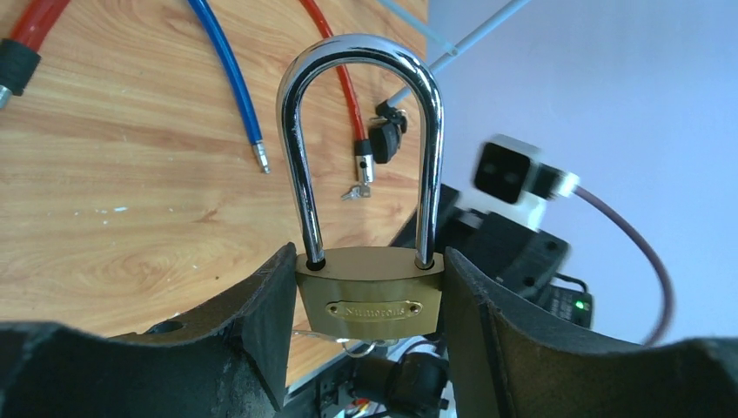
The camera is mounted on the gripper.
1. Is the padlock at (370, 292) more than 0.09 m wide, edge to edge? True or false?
False
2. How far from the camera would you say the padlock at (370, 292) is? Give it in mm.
That's 130 mm.
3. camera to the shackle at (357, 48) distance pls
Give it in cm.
Around 10.2 cm.
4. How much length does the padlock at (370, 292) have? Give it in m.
It's 0.102 m long.
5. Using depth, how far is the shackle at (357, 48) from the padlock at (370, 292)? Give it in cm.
7.7 cm or so.
